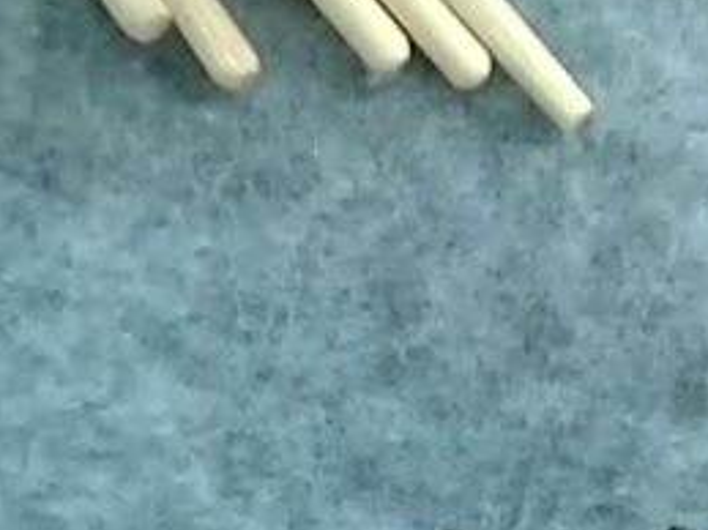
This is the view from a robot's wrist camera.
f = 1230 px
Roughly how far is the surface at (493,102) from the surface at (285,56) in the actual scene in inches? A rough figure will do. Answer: 1
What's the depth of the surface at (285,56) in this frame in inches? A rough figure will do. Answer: 6
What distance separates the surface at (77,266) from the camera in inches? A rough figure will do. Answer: 6
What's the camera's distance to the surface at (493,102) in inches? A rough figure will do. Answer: 6
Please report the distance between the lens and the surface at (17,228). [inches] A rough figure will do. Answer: 6
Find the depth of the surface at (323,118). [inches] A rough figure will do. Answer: 6
